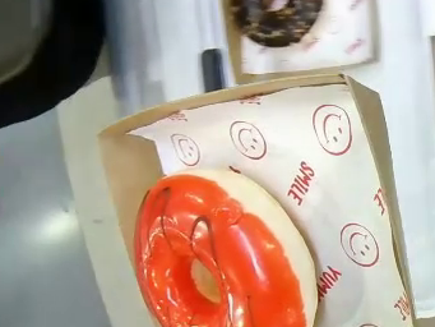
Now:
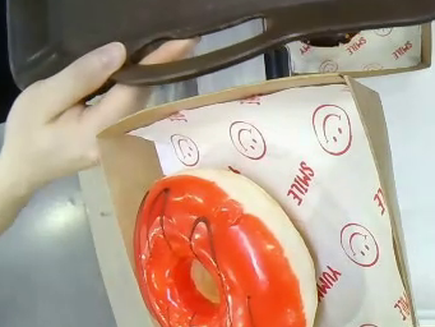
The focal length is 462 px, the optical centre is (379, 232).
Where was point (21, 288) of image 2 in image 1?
[18, 296]
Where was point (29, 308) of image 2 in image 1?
[28, 316]
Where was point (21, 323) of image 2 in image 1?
out of view
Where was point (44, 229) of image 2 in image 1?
[39, 237]
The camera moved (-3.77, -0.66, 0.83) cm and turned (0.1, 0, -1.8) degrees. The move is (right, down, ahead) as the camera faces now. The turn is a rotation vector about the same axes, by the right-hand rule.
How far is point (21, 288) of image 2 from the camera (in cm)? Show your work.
Same point in image 1: (18, 296)
Lens distortion: too large to triangulate
Estimated depth ≈ 181.2 cm
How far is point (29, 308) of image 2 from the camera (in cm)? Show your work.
Same point in image 1: (28, 316)
Lens distortion: too large to triangulate
Estimated depth ≈ 184.7 cm
